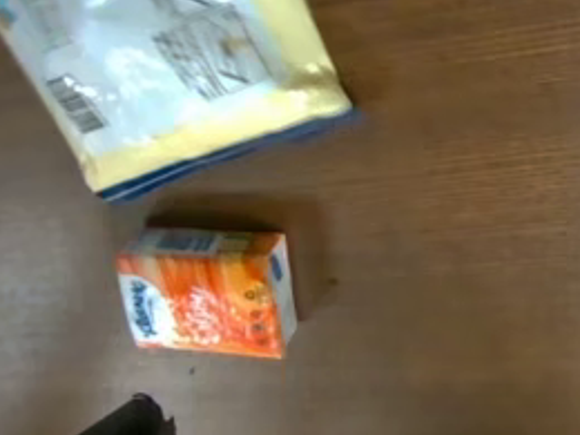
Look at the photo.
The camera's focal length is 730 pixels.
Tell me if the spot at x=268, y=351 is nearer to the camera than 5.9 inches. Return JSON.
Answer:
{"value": false}
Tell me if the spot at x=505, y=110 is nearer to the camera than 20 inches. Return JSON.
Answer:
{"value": true}
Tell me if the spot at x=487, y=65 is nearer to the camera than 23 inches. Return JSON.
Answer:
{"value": true}
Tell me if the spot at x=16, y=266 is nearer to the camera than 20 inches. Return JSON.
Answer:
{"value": true}
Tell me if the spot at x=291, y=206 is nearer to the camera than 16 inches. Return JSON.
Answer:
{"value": true}
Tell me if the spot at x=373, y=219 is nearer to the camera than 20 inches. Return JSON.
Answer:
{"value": true}
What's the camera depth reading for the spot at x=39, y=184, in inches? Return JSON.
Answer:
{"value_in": 14.5}
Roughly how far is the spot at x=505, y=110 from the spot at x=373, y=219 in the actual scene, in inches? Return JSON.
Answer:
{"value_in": 3.0}
